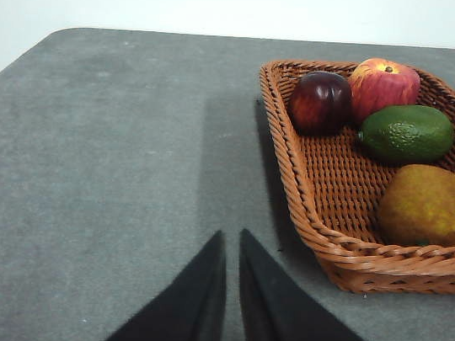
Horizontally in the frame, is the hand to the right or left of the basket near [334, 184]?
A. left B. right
A. left
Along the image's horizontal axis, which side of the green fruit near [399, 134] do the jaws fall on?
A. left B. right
A. left
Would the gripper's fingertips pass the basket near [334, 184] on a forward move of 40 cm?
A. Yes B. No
A. Yes
